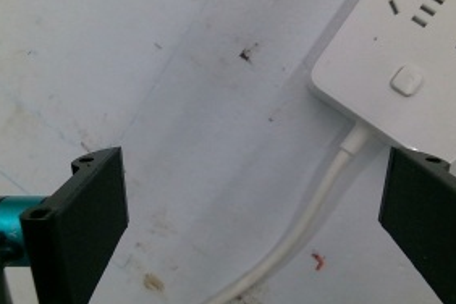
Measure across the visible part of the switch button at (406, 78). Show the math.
Real size ≈ 1.4 cm
Opposite edges: (400, 92), (413, 66)
Apparent size = √((413 - 400)² + (92 - 66)²) = 29 px
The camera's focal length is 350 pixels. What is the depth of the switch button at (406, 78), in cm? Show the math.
Distance from the camera = focal length · real size / apparent size = 350 · 1.4 / 29 = 16.9 cm
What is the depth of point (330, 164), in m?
0.201
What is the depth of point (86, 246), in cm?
8.3
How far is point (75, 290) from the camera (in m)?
0.076
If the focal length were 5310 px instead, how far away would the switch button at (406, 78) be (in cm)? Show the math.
Distance from the camera = focal length · real size / apparent size = 5310 · 1.4 / 29 = 256.3 cm
